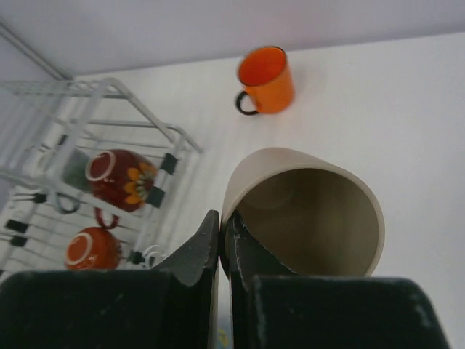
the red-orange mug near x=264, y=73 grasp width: 89 mm
